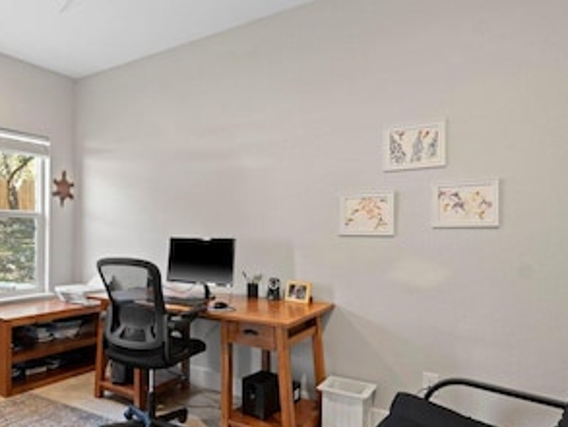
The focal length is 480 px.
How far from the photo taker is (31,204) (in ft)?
12.7

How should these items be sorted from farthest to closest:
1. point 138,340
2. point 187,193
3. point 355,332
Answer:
1. point 187,193
2. point 355,332
3. point 138,340

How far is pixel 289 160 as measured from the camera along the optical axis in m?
3.34

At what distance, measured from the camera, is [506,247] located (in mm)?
2781

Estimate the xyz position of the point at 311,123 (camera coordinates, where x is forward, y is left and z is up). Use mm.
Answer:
(3279, -123, 584)

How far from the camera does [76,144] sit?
425 cm

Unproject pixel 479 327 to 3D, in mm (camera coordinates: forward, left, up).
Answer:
(2812, -946, -596)

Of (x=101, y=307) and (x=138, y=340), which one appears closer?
(x=138, y=340)

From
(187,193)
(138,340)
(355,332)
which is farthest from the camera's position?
(187,193)

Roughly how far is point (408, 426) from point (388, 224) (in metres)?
1.32

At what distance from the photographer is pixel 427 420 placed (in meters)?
1.97

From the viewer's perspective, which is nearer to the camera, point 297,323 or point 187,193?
point 297,323

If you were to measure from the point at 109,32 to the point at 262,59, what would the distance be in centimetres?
115

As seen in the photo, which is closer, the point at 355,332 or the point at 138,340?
the point at 138,340

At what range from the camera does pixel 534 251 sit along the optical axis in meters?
2.73

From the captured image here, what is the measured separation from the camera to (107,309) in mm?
2767

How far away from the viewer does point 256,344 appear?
105 inches

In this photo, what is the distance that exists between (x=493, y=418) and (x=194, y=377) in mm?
1907

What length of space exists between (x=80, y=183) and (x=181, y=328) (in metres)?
2.25

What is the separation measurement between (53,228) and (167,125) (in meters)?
1.45

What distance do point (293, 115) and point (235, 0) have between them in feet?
2.72

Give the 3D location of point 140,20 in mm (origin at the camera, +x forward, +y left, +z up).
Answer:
(3247, 1031, 1362)

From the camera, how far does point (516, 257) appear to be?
2.76m
